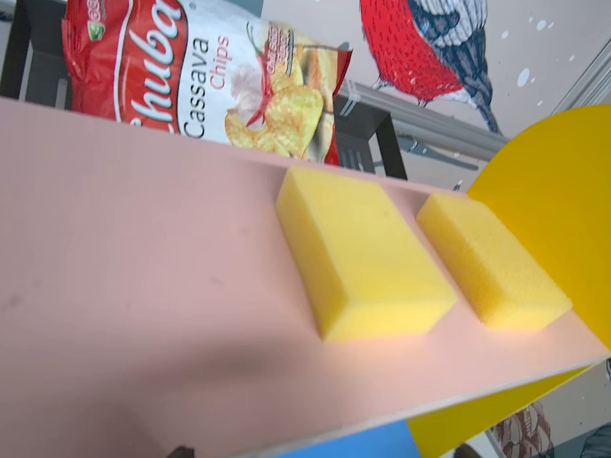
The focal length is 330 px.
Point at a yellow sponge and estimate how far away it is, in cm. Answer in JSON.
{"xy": [378, 289], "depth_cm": 15.0}
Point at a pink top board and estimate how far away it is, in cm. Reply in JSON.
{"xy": [85, 316], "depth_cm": 12.2}
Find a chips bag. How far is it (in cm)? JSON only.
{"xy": [175, 64], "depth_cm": 29.9}
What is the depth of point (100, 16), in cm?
27.4
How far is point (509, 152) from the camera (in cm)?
33.8
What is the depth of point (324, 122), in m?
0.372
